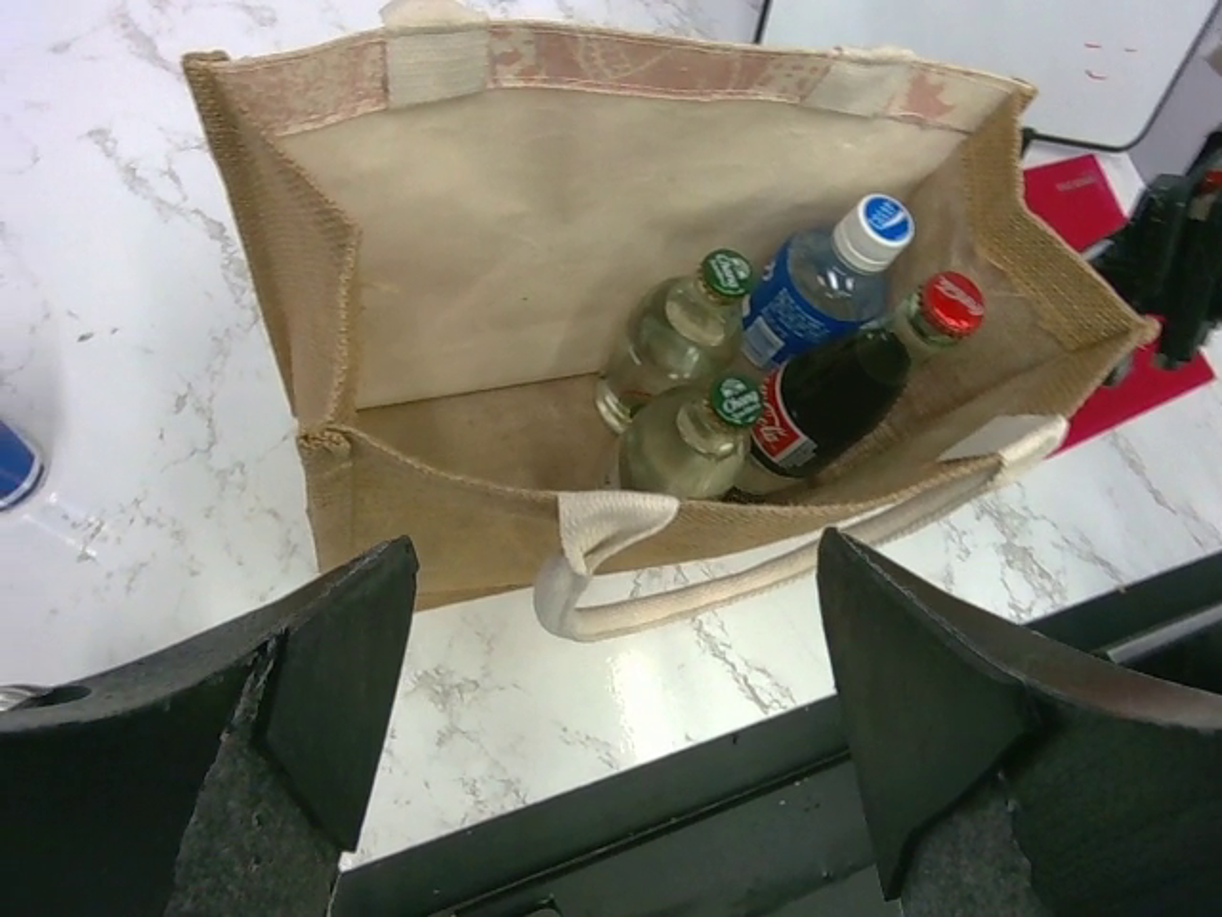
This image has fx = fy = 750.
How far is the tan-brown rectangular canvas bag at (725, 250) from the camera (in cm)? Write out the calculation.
Physical size ≈ 35.1 cm
Edge pixels: (277, 358), (1019, 180)
Size in the image = √((1019 − 277)² + (358 − 180)²) = 763 px
Distance from the camera = focal length × physical size ÷ size in the image = 750 × 35.1 ÷ 763 = 34.5 cm
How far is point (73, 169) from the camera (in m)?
0.466
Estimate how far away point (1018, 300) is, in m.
0.324
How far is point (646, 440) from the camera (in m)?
0.384
